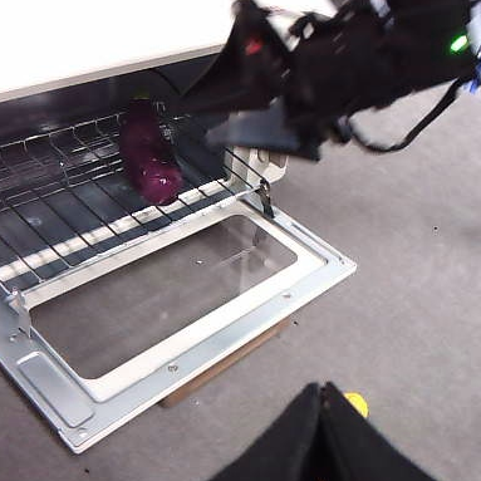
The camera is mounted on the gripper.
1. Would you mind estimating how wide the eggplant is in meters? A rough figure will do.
approximately 0.05 m
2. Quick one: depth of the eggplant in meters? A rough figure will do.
approximately 0.52 m
